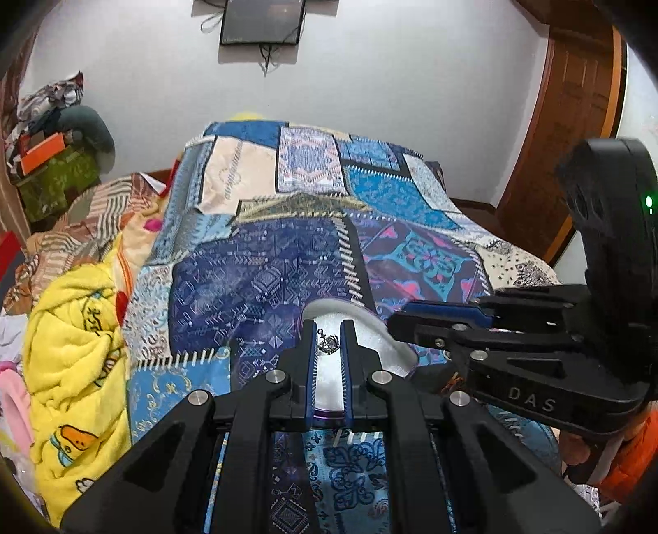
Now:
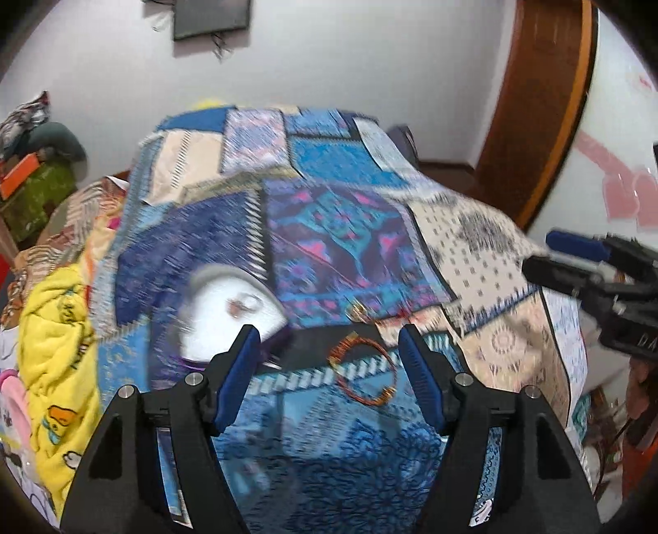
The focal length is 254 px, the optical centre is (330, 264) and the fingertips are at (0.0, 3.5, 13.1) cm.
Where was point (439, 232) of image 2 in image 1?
[502, 279]
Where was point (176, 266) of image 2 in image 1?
[263, 292]
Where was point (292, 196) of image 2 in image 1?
[379, 231]
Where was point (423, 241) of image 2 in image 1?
[491, 287]
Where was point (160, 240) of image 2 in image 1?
[233, 257]
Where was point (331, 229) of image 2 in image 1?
[423, 270]
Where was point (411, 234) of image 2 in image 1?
[482, 279]
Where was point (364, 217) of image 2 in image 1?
[446, 260]
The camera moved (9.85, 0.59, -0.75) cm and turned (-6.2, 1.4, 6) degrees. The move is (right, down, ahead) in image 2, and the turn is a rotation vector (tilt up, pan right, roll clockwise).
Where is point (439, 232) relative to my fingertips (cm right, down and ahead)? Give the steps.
In image 1: (502, 279)
Lens distortion: too large to triangulate
Depth ≈ 33.1 cm
Right of the camera ≈ 15.4 cm
Down from the camera ≈ -4.5 cm
From the fingertips = (right, down, depth) - fingertips = (15.4, -4.5, 33.1) - (0.0, 3.5, 13.1) = (15.4, -8.0, 20.0) cm
Between the fingers? no
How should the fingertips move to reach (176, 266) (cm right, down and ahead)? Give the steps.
In image 1: (263, 292)
Lens distortion: too large to triangulate
Depth ≈ 23.4 cm
Right of the camera ≈ -16.4 cm
Down from the camera ≈ 0.2 cm
From the fingertips = (right, down, depth) - fingertips = (-16.4, 0.2, 23.4) - (0.0, 3.5, 13.1) = (-16.4, -3.3, 10.3) cm
Between the fingers? no
